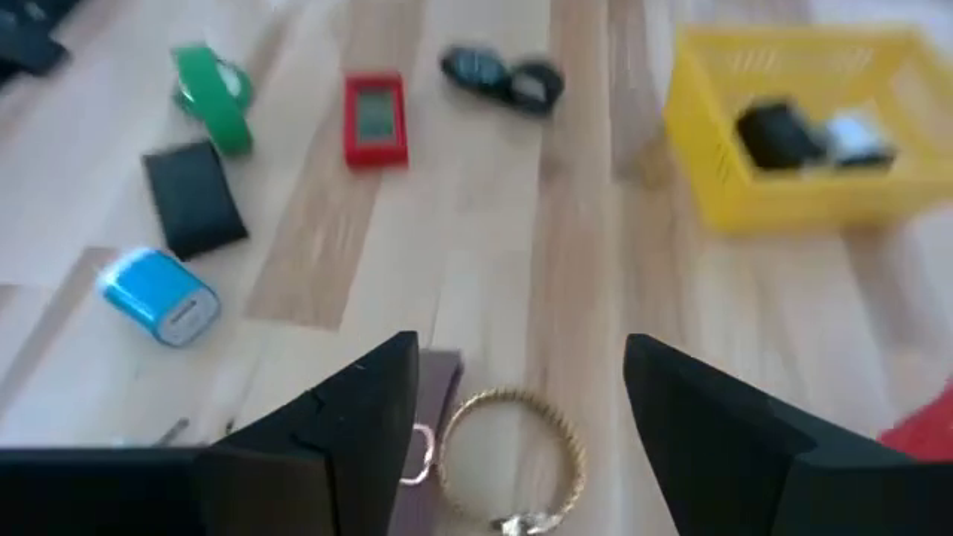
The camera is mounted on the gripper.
[request] how far should the hand go to the side and up or down to be in front of the mauve woven watch strap
[reply] 2.5 cm to the left; 5.5 cm down
[request] left/right + up/down from the gripper axis to the yellow bin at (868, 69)
[reply] 23.4 cm to the right; 6.7 cm up
